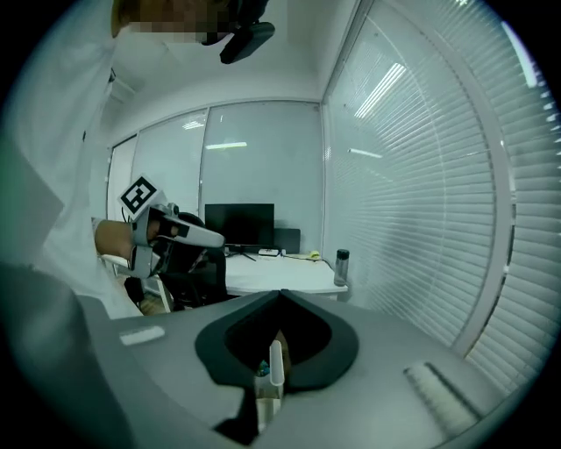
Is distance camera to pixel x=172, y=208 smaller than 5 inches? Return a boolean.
false
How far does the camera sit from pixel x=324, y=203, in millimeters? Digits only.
1187
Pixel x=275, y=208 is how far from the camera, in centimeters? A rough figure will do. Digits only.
121
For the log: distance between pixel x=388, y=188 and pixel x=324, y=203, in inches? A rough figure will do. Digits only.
30
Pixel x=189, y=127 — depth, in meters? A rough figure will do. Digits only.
1.07
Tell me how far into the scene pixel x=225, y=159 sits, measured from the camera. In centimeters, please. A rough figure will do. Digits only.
113
